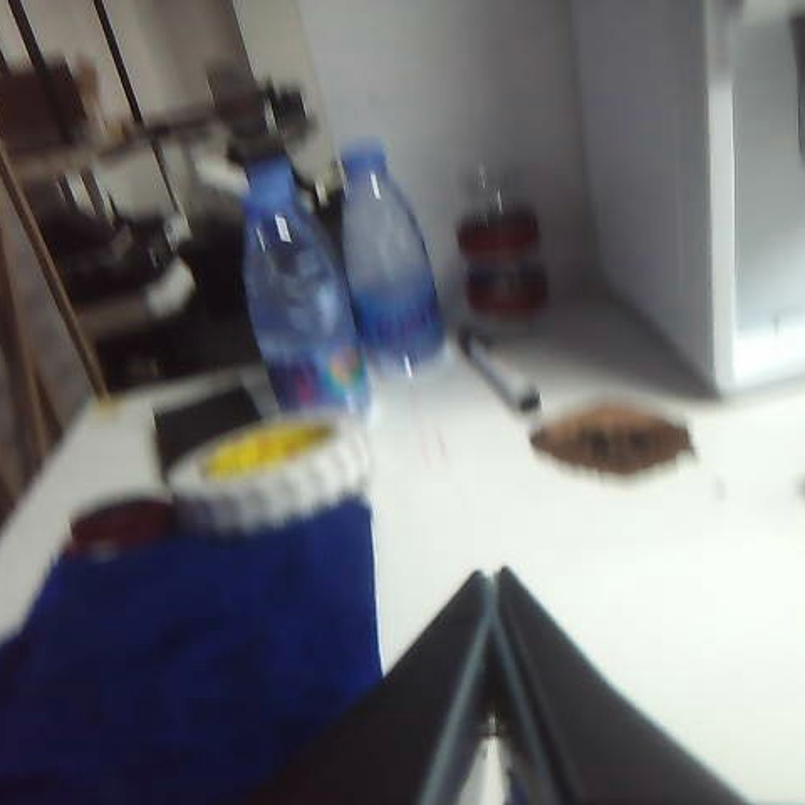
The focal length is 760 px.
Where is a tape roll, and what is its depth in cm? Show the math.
Position in the image: (270, 473)
Endpoints: (175, 500), (367, 446)
Apparent span = √((367 - 175)² + (500 - 446)²) = 199 px
Actual span ≈ 10.9 cm
Distance from the camera = focal length · actual span / apparent span = 760 · 10.9 / 199 = 41.6 cm
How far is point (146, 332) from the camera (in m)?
2.765
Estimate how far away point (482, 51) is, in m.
0.597
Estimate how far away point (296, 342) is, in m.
0.503
